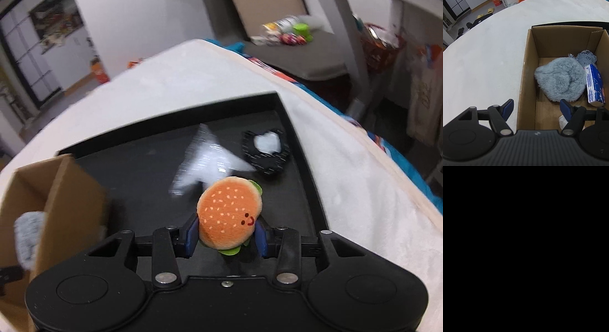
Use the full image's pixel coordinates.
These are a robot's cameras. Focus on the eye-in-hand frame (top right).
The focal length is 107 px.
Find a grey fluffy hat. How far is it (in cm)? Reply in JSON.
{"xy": [560, 80], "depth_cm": 16.3}
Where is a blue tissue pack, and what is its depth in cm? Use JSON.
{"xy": [595, 84], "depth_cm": 15.7}
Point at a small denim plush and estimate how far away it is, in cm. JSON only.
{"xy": [586, 57], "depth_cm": 21.3}
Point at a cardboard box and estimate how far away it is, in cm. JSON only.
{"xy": [527, 69], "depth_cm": 15.9}
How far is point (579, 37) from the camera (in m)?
0.195
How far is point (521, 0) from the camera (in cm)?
112.4
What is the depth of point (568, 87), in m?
0.168
